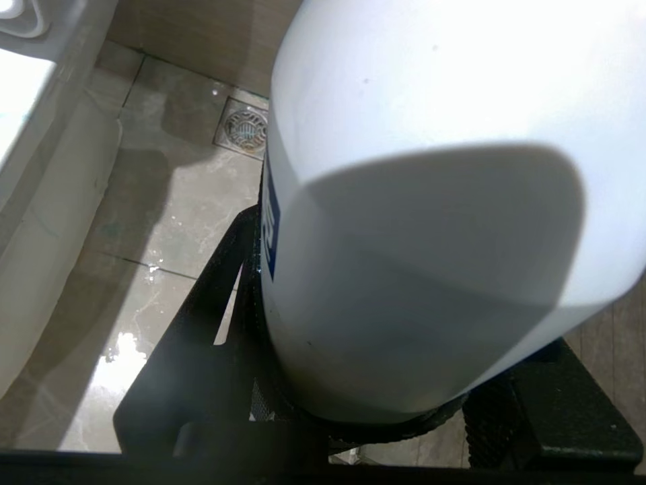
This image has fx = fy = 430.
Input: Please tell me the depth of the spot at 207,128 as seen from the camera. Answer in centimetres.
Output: 71.6 cm
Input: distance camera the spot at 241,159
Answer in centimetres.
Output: 71.5 cm
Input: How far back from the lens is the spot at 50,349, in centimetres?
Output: 55.9 cm
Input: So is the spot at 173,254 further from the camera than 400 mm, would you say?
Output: yes
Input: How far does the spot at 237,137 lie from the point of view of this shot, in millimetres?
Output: 726 mm
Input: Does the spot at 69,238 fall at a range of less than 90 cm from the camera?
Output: yes
